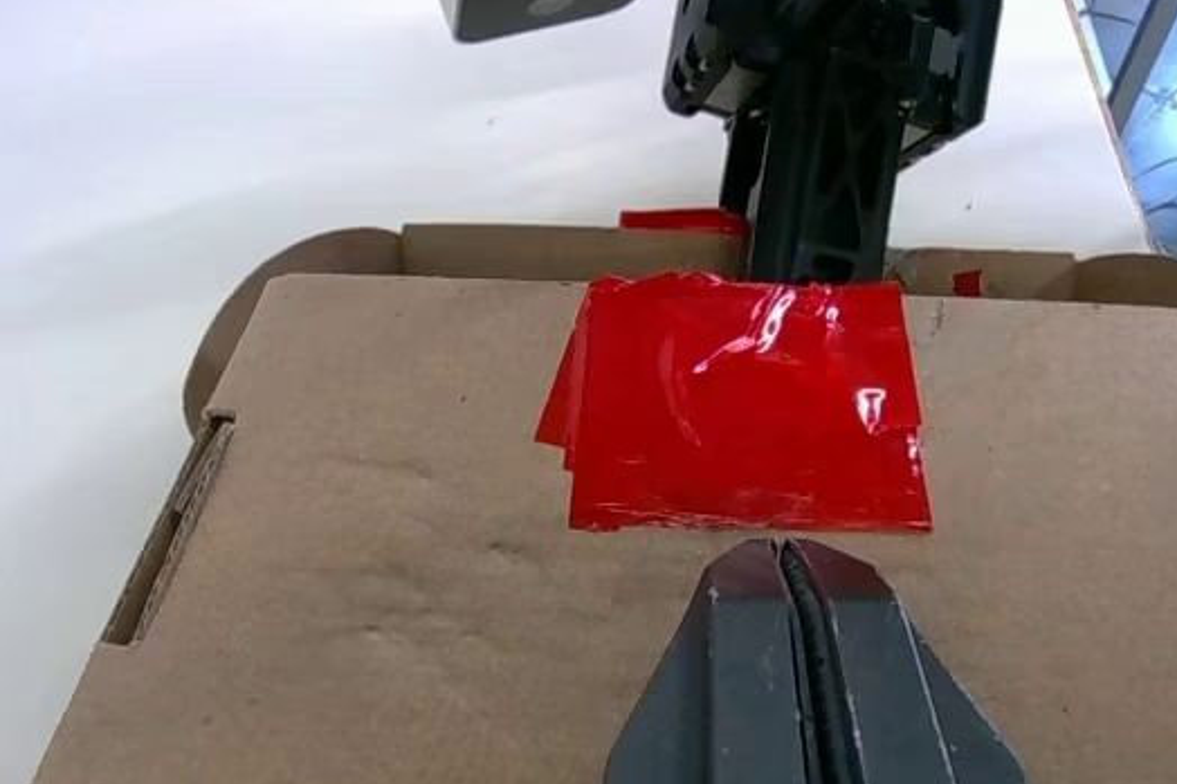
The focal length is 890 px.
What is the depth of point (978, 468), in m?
0.12
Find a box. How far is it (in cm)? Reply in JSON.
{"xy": [317, 782], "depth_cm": 8.8}
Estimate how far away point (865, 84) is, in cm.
14.5
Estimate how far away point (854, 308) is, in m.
0.13
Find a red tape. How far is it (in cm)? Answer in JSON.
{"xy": [710, 400], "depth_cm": 11.8}
